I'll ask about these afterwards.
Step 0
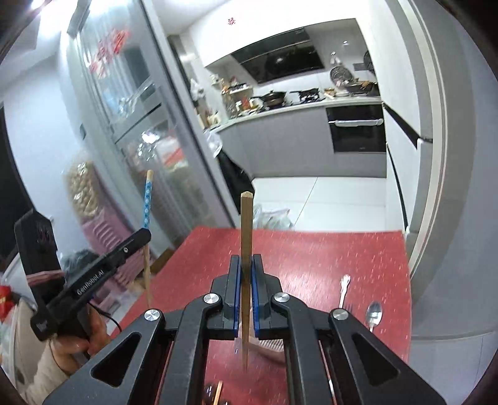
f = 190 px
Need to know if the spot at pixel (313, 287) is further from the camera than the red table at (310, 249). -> nope
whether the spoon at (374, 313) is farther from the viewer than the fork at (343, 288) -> nope
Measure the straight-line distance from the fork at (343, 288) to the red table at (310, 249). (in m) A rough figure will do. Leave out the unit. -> 0.16
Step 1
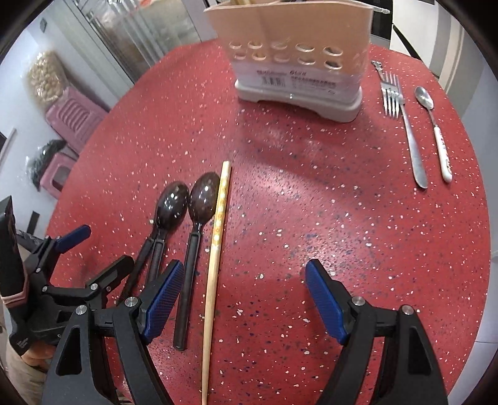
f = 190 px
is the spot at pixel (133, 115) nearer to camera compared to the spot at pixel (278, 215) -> nope
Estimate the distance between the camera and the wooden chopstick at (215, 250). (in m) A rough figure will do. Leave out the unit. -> 0.15
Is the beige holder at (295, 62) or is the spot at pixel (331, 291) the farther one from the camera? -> beige holder at (295, 62)
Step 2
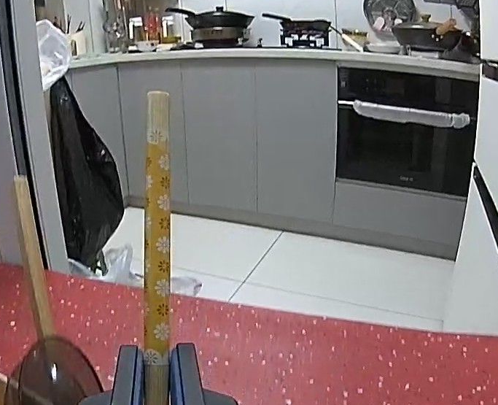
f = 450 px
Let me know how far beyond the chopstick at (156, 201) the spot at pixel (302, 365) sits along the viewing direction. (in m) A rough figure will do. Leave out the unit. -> 0.22
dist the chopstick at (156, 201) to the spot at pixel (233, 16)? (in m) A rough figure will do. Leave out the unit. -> 2.01
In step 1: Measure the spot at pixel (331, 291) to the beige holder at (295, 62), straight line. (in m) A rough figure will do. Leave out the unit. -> 0.18
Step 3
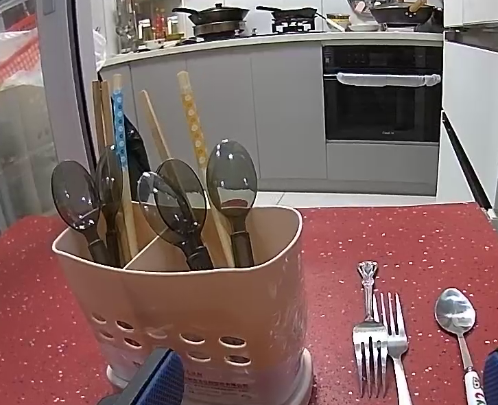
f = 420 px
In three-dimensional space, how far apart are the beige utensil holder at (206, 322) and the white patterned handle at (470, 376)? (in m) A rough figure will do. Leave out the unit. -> 0.19
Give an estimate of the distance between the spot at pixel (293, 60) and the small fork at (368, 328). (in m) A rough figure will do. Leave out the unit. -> 1.73
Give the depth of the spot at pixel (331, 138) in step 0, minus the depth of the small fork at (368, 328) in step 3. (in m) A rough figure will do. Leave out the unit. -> 1.27
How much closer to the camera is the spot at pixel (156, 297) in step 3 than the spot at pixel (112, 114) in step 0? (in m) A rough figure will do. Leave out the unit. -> 0.51
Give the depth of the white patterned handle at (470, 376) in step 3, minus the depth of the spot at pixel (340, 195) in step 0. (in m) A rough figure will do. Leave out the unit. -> -1.30
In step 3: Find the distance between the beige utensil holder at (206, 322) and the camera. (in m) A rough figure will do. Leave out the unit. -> 0.22
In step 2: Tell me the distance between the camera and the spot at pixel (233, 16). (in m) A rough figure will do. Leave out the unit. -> 1.96
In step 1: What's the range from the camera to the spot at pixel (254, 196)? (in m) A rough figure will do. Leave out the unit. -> 0.16
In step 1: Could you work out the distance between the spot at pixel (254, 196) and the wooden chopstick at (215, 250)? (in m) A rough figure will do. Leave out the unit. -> 0.06
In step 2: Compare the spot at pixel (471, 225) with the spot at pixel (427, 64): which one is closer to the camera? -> spot at pixel (471, 225)
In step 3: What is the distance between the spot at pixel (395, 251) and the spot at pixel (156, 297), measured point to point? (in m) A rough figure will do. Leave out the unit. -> 0.31
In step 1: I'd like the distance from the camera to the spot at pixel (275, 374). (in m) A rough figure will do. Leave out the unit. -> 0.11
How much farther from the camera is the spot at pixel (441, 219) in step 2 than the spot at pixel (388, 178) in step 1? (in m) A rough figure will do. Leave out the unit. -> 1.57
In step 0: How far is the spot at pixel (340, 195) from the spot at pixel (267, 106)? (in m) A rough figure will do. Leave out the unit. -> 1.24
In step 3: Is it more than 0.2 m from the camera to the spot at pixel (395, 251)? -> yep
